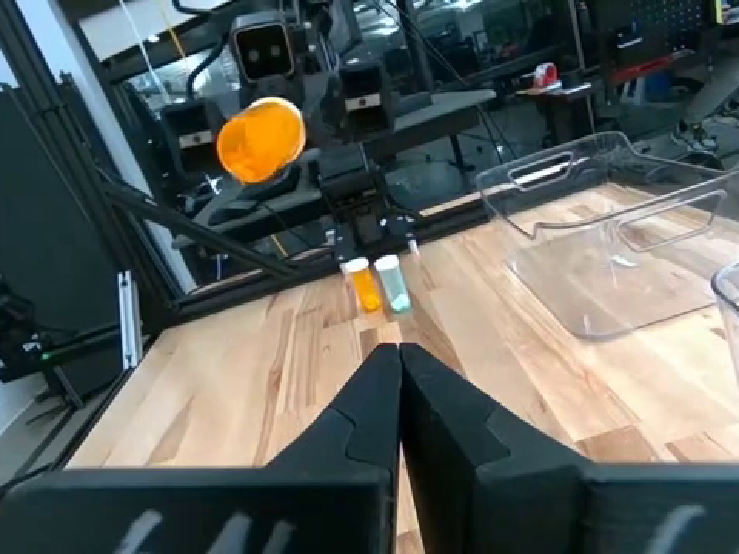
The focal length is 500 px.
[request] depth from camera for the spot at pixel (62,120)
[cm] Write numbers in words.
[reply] sixty-five centimetres
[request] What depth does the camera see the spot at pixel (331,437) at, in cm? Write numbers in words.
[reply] six centimetres
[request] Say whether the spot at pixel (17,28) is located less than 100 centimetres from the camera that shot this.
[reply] yes
